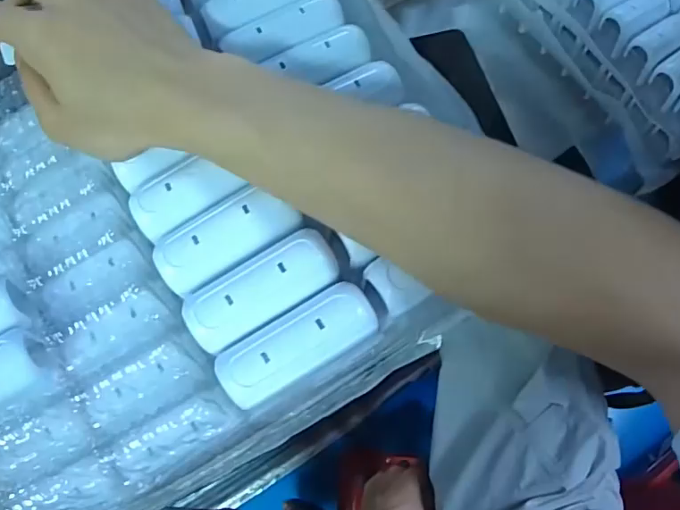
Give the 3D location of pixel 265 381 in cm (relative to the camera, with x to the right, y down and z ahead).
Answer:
(-3.4, 5.5, 23.6)

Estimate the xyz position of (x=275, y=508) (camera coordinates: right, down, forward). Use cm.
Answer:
(-17.9, 60.4, 121.2)

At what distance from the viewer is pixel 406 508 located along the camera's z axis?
0.578 metres

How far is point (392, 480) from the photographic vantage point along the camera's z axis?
24.41 inches

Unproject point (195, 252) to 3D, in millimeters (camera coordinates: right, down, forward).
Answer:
(-68, 1, 253)

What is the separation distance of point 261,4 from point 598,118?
33.2cm

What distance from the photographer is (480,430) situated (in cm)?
56.5

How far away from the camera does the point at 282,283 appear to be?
24.7cm

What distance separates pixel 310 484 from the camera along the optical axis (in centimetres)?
122.8

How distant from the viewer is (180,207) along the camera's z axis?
0.261 meters

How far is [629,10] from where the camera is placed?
37.4 cm

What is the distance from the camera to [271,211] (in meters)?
0.259

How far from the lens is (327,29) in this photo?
294 mm
